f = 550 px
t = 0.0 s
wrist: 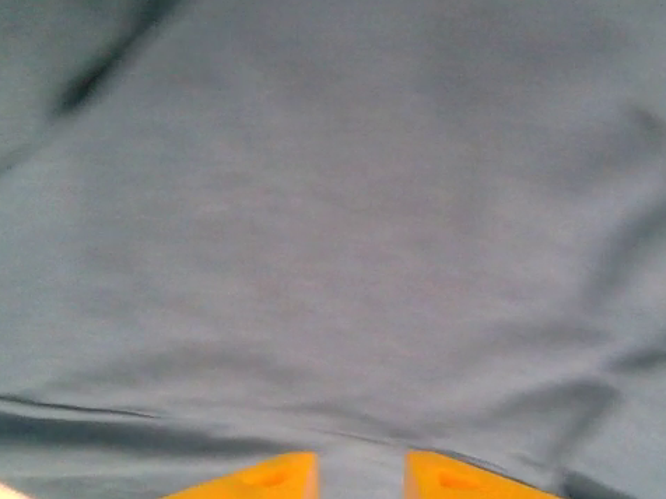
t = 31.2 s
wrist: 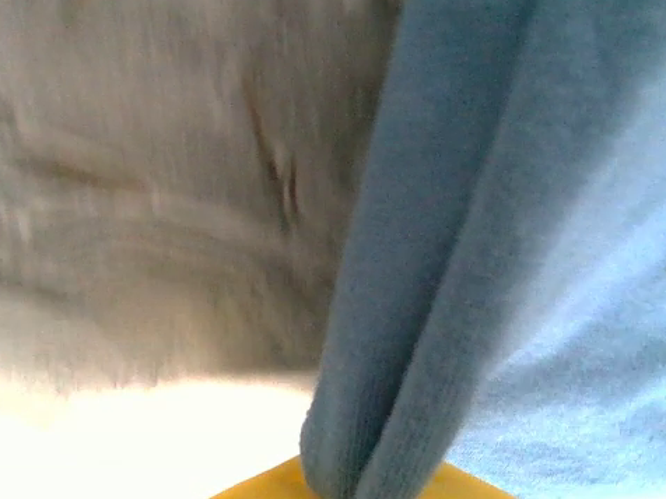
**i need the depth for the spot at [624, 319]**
It's roughly 118 mm from the lens.

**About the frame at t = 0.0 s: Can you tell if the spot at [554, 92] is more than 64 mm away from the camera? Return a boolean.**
true

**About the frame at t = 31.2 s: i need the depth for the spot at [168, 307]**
I'd say 80 mm.

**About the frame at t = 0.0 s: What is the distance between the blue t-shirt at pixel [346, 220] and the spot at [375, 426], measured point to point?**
About 77 mm, straight-line.

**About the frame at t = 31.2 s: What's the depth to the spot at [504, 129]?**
The spot at [504, 129] sits about 70 mm away.

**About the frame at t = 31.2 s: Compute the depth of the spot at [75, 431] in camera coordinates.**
Maybe 87 mm.

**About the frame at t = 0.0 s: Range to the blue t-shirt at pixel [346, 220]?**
Roughly 160 mm from the viewpoint.

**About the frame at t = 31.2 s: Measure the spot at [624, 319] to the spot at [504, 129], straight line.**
Somewhere around 70 mm.

